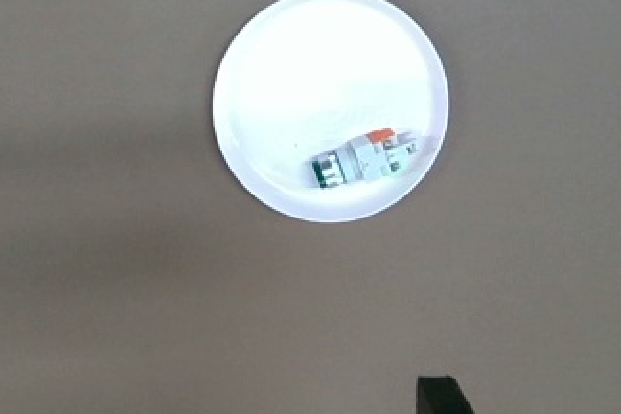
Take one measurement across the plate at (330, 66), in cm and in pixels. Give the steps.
Real size ≈ 18.6 cm
Opposite edges: (213, 105), (449, 105)
Size in the image = 449 − 213 = 236 px
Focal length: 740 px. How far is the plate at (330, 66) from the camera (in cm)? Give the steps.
Distance from the camera = focal length × real size ÷ size in the image = 740 × 18.6 ÷ 236 = 58.3 cm
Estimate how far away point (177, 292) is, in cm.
62.3
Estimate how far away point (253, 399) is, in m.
0.636
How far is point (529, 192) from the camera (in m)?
0.607
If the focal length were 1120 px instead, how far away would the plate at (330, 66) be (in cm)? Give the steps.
Distance from the camera = focal length × real size ÷ size in the image = 1120 × 18.6 ÷ 236 = 88.3 cm
